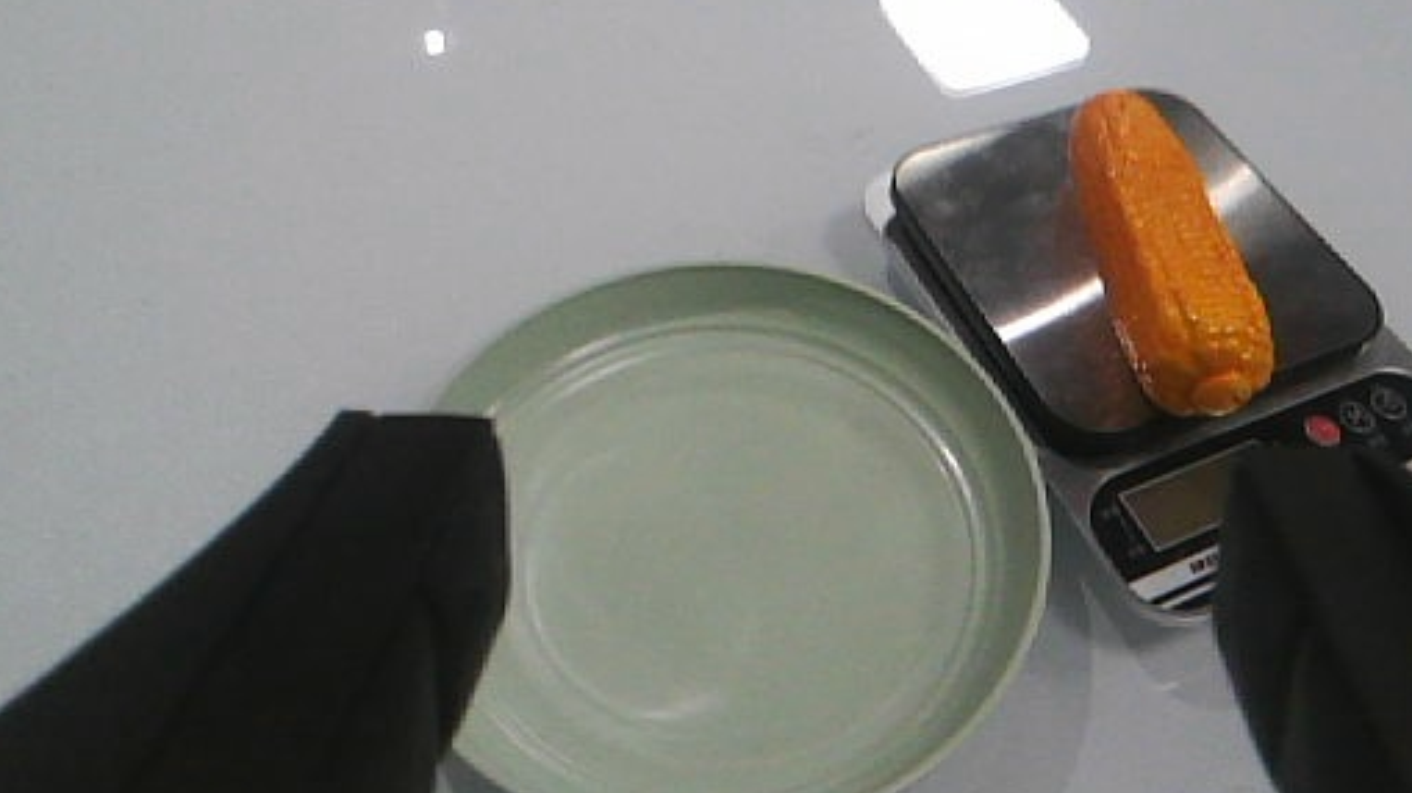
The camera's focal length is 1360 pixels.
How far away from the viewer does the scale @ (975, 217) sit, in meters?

0.483 meters

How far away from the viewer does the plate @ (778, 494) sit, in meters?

0.435 meters

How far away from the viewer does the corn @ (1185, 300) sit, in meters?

0.410 meters

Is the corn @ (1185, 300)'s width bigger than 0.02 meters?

Yes

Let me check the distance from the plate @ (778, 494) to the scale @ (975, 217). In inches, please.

4.7 inches

